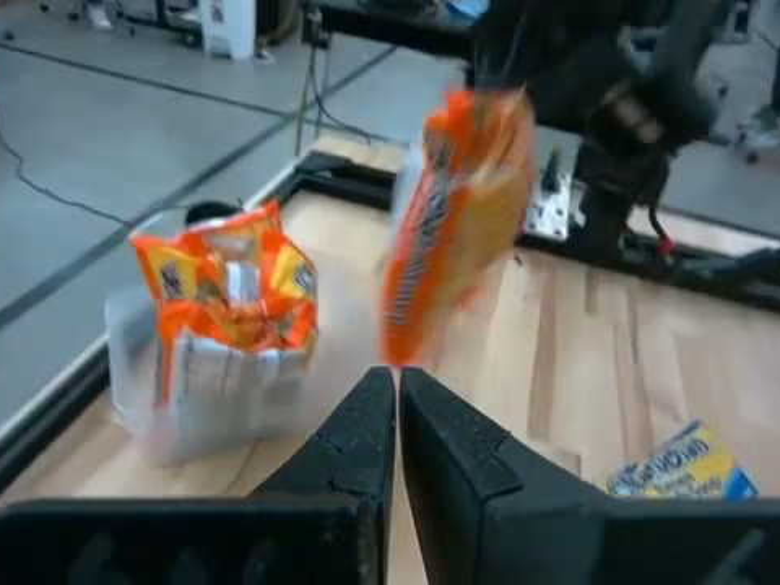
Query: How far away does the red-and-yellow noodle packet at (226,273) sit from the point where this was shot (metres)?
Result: 0.370 metres.
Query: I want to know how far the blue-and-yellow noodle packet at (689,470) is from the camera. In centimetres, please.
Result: The depth is 35.2 centimetres.
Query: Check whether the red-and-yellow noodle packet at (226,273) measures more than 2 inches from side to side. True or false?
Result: True
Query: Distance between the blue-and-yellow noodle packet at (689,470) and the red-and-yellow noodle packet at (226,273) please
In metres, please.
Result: I get 0.344 metres.
